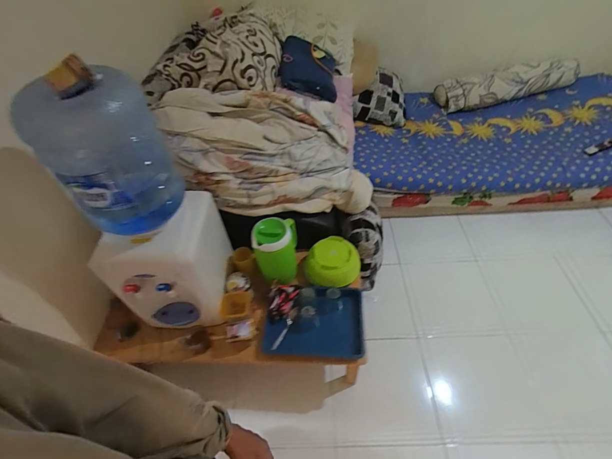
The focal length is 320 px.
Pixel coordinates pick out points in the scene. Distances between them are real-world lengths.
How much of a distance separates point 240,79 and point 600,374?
188.5 cm

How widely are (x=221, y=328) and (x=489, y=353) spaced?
1.13m

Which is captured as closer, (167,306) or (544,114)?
(167,306)

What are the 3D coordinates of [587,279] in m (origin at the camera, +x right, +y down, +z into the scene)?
(1.386, 0.245, 1.556)

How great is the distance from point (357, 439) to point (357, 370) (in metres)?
0.24

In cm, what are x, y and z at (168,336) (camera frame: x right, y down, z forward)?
(-50.3, 39.2, 115.5)

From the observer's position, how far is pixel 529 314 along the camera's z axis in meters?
1.46

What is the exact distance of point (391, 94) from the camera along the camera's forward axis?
1894 millimetres

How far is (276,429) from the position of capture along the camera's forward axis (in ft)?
4.00

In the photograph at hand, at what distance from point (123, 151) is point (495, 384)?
5.060 feet

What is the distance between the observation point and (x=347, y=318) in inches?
44.14

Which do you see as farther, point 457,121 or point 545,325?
point 457,121

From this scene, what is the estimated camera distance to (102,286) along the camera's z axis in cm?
116.4

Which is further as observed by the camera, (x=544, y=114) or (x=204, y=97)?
(x=544, y=114)

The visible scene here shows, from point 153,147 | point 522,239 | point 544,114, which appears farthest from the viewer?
point 544,114

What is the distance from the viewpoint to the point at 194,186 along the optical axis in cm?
108.5

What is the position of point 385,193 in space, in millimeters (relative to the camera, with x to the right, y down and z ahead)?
(421, -193, 1681)

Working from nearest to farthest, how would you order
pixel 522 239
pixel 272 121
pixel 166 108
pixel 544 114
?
pixel 166 108 < pixel 272 121 < pixel 522 239 < pixel 544 114

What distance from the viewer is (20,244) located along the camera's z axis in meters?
0.94

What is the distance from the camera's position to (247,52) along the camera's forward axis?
4.675 feet

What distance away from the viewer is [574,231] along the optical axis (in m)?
1.69

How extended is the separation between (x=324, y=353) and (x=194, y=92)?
97.1 centimetres

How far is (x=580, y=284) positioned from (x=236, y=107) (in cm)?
178.5
